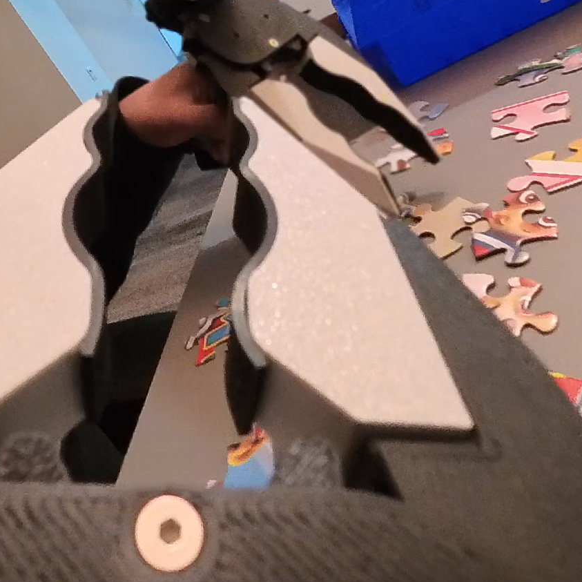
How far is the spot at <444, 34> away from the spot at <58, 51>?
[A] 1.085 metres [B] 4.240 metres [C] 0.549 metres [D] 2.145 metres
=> B
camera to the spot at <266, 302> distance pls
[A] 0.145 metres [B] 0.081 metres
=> B
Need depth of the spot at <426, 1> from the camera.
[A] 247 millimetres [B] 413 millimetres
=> B
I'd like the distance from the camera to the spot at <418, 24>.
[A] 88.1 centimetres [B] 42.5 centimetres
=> B
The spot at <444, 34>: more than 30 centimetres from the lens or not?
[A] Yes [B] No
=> A
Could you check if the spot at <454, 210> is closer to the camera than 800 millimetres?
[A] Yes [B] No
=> A
